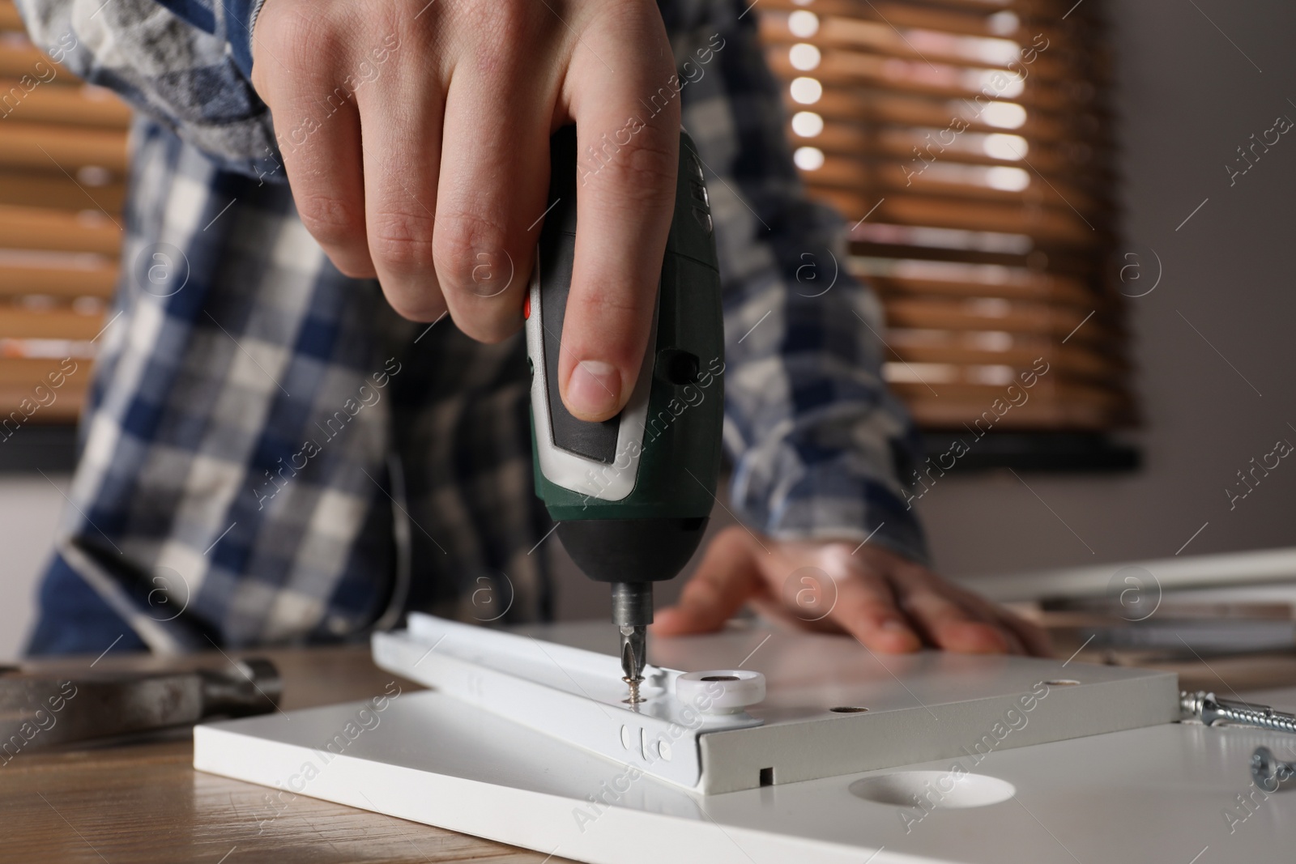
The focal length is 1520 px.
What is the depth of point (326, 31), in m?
0.363
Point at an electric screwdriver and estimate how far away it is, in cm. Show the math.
Pixel: (664, 417)
Edge pixels: (625, 157), (633, 701)
Apparent span = √((633 - 625)² + (701 - 157)²) = 544 px
Actual span ≈ 13.1 cm
Distance = focal length · actual span / apparent span = 1520 · 13.1 / 544 = 36.6 cm
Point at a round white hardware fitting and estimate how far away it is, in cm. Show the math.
Pixel: (721, 689)
Edge pixels: (675, 691), (764, 689)
Apparent span = √((764 - 675)² + (691 - 689)²) = 89 px
Actual span ≈ 2.0 cm
Distance = focal length · actual span / apparent span = 1520 · 2.0 / 89 = 34.2 cm
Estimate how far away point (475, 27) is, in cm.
35.4
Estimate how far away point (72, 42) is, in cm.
50.9
